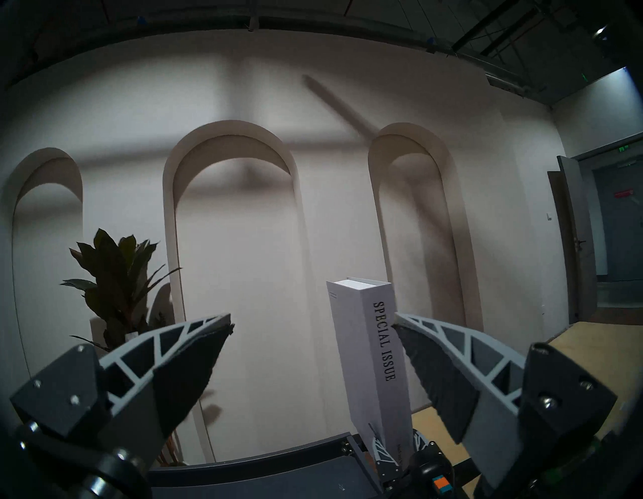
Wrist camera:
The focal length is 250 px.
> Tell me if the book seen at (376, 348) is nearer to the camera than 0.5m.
Yes.
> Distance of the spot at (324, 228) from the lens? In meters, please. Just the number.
1.527
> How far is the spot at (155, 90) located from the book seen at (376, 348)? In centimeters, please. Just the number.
189.4
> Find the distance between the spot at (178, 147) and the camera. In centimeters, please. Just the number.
138.6
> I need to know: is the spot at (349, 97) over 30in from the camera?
Yes.
